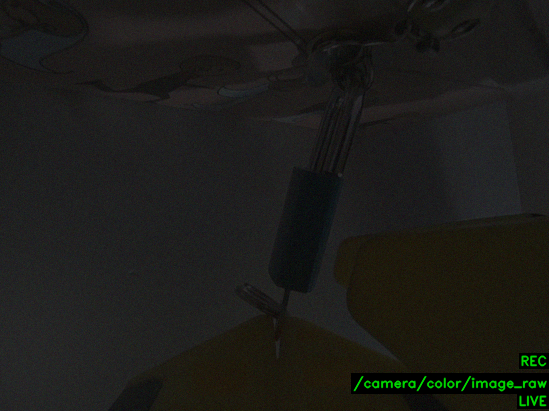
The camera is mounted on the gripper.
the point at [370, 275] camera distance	65 millimetres
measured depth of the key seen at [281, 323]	87 millimetres
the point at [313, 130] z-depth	165 millimetres
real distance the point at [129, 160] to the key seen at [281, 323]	57 millimetres
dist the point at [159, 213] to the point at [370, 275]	63 millimetres
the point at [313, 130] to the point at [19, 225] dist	118 millimetres
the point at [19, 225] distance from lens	79 millimetres
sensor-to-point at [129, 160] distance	99 millimetres
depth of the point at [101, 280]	90 millimetres
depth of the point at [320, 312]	153 millimetres
